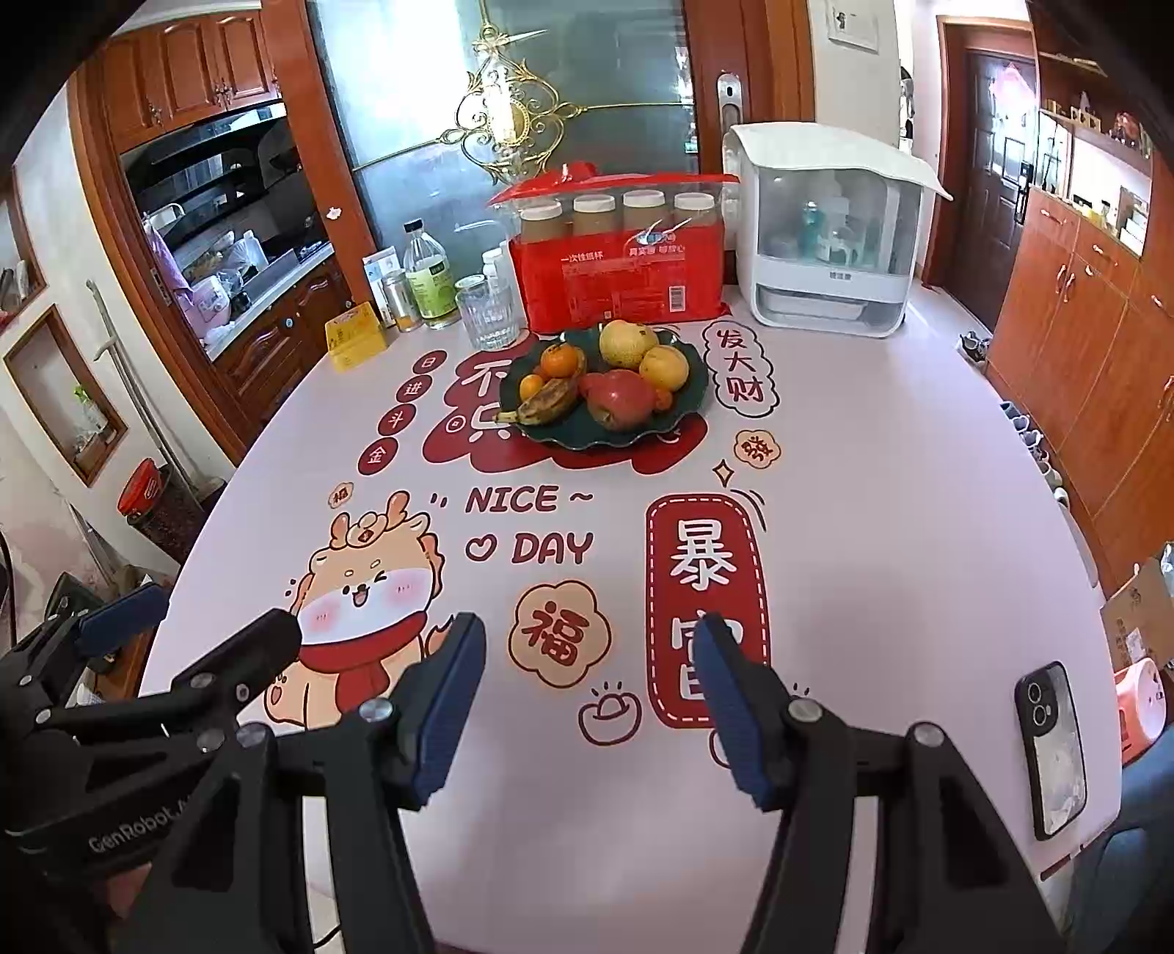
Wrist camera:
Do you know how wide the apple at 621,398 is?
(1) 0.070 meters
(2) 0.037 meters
(1) 0.070 meters
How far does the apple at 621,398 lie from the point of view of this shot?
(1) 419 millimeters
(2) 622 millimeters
(1) 419 millimeters
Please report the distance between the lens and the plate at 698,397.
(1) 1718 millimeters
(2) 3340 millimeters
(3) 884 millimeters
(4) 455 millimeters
(4) 455 millimeters
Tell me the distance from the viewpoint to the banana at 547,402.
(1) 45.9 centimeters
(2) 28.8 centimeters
(1) 45.9 centimeters
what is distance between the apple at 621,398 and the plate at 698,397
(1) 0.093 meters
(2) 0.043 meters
(1) 0.093 meters
